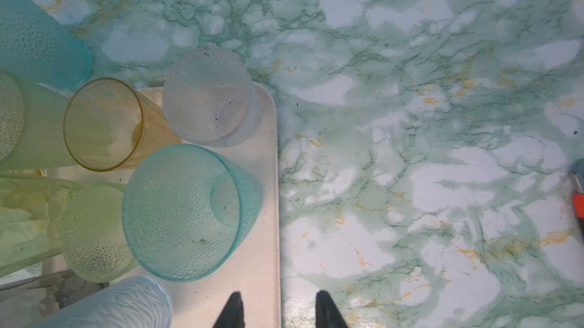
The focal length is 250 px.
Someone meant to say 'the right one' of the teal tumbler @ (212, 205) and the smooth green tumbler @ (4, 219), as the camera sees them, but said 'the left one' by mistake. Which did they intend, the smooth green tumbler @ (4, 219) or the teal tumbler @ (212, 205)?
The teal tumbler.
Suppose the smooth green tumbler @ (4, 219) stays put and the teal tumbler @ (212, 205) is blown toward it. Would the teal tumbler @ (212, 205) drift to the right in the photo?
No.
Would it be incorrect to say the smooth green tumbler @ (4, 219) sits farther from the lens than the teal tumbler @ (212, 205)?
Yes.
